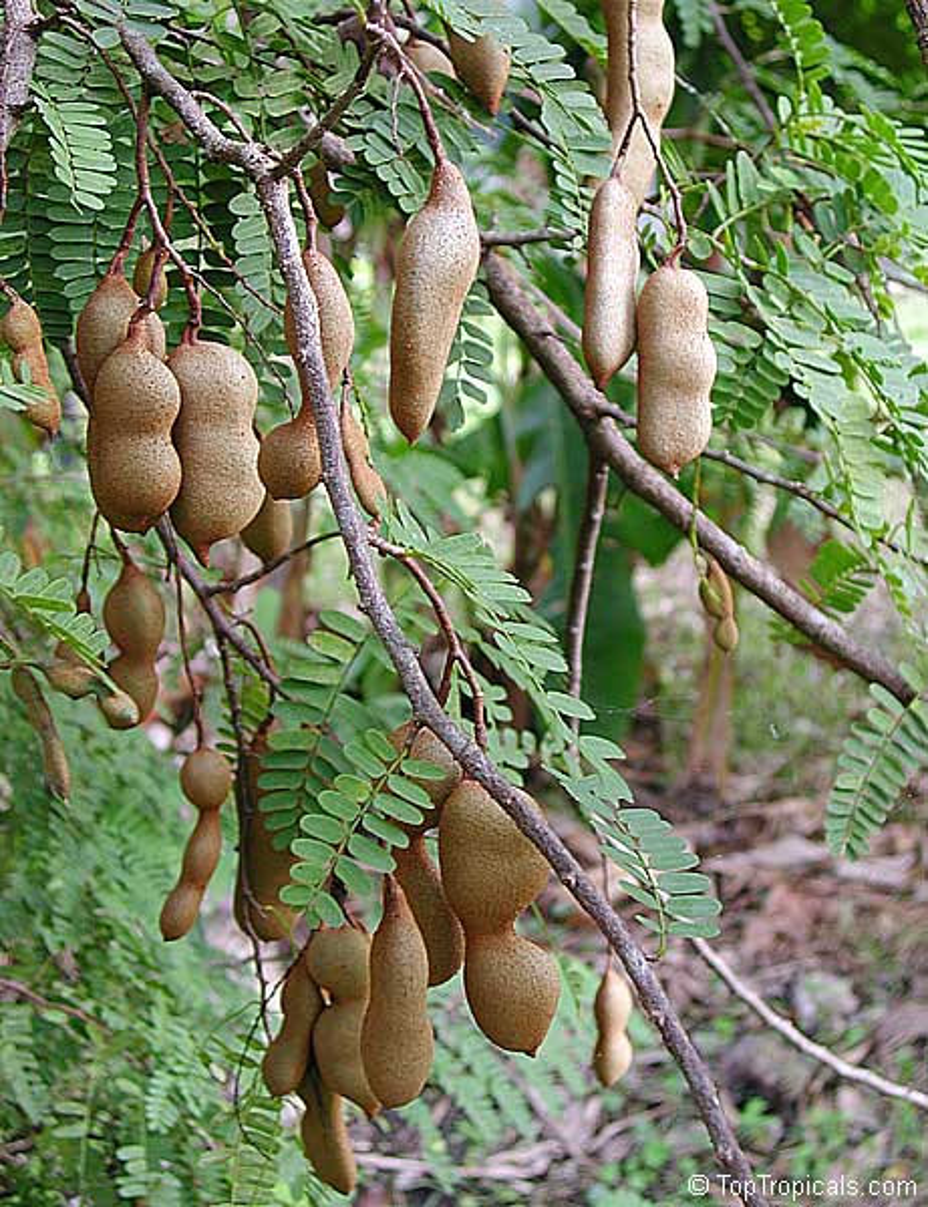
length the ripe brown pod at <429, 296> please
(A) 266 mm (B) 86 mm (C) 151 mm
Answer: (B)
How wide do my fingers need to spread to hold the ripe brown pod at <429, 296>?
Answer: 21 mm
